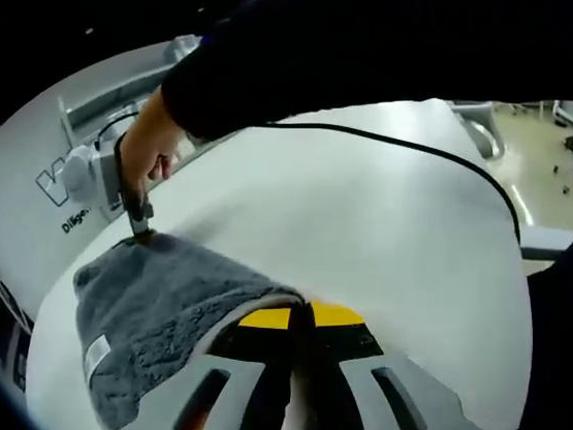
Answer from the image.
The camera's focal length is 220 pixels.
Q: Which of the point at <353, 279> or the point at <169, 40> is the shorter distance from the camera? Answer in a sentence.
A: It's the point at <353, 279>.
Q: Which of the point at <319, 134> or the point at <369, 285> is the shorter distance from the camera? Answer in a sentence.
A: It's the point at <369, 285>.
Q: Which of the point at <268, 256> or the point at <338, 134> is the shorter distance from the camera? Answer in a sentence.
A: It's the point at <268, 256>.
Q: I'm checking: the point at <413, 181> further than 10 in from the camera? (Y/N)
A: N
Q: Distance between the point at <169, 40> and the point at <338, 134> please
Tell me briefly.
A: About 143.4 in apart.
